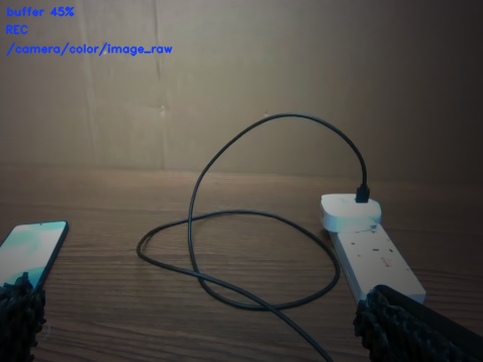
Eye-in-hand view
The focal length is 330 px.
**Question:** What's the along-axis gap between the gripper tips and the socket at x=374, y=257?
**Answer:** approx. 22.3 cm

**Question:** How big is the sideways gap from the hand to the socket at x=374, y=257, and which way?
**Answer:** right by 18.2 cm

